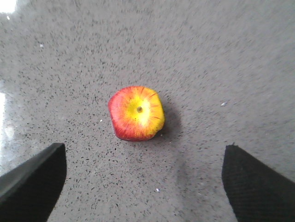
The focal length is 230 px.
Given the point at column 123, row 165 and the apple at pixel column 136, row 113, the farther one from the lens is the point at column 123, row 165.
In this image, the depth of the point at column 68, row 90 is roughly 31.5 centimeters.
The 3D distance between the apple at pixel column 136, row 113 and the point at column 11, row 93 comes to 17.7 centimeters.
The point at column 123, row 165 and the point at column 48, row 176 sit about 20.5 centimeters from each other.
The straight-line distance between the point at column 166, row 10 and the point at column 68, row 90 is 20.2 centimeters.
The point at column 166, row 10 has a depth from the camera of 37.3 centimeters.
